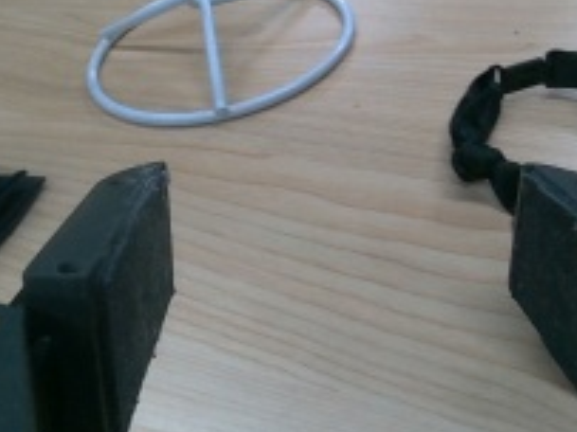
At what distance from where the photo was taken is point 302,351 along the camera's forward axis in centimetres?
18.0

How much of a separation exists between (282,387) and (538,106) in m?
0.15

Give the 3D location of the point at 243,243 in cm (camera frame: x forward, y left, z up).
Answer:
(21.3, 1.6, -0.9)

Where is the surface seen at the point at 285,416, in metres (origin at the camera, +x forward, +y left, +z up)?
(0.167, 0.001, -0.053)

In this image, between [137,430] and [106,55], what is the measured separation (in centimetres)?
21.7

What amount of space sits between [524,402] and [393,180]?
0.294 feet

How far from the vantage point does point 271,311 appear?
0.629 feet

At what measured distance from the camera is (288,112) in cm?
26.1

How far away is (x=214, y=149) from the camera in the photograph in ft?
0.83

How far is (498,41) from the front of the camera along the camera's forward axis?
271 millimetres

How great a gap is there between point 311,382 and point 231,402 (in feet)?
0.07

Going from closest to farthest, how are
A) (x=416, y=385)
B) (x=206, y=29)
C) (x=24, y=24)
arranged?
(x=416, y=385) < (x=206, y=29) < (x=24, y=24)

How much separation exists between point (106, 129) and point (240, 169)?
0.08 metres

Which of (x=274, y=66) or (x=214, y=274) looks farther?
(x=274, y=66)

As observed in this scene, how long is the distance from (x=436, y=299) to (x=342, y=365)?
0.03m

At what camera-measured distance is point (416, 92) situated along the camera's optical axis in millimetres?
255

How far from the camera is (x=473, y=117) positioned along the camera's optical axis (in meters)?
0.22

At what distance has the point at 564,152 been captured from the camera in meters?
0.22

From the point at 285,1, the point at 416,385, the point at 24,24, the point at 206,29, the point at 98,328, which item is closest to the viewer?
the point at 98,328

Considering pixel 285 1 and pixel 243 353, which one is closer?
pixel 243 353

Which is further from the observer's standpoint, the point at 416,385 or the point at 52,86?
the point at 52,86

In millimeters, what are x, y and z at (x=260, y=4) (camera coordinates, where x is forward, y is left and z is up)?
(338, 16, 118)

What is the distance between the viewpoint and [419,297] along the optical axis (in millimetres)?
185
